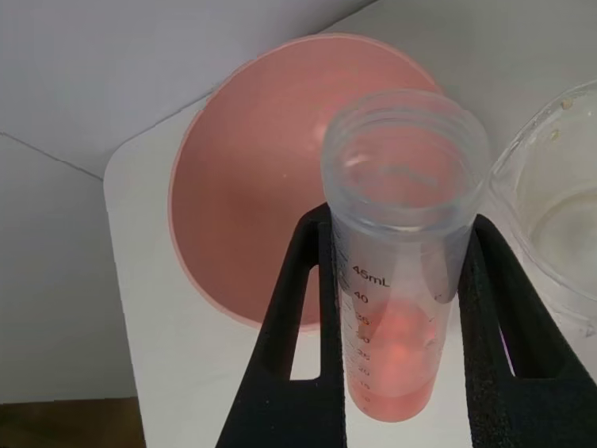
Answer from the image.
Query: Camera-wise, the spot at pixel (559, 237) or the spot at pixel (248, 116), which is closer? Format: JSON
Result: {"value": "spot at pixel (559, 237)"}
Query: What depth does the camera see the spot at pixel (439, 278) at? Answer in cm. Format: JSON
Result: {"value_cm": 11.1}
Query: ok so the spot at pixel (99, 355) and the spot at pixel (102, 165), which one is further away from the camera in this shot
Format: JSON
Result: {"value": "spot at pixel (99, 355)"}
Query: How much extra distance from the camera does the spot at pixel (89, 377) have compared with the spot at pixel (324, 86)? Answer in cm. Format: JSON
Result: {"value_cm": 50.3}
